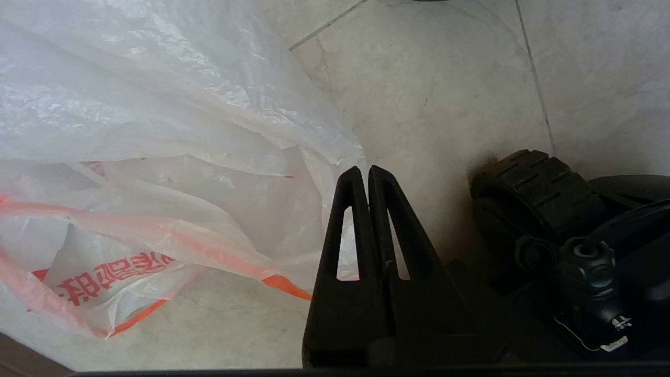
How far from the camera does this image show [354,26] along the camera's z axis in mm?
329

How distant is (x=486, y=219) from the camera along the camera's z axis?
0.365 m

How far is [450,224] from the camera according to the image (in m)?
0.417

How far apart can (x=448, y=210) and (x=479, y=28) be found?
20.2cm

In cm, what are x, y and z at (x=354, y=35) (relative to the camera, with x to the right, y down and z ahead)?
(2.0, -15.4, 33.3)

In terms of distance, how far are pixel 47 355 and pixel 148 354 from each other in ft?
0.326

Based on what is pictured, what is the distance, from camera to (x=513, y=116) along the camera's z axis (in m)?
0.390

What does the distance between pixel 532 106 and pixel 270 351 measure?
0.441 meters

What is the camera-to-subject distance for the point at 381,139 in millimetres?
371

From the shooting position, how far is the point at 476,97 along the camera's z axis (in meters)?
0.375

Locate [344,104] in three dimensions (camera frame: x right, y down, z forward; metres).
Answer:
(0.011, -0.091, 0.355)

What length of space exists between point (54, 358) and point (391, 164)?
0.434 meters

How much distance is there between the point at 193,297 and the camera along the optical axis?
388 mm

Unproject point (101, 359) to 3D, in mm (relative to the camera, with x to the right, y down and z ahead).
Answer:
(-268, 193, 388)

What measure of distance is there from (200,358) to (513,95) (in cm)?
48.8

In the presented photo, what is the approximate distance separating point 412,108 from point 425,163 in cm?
6.5

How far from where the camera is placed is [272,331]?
431mm

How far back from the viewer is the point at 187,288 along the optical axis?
0.383m
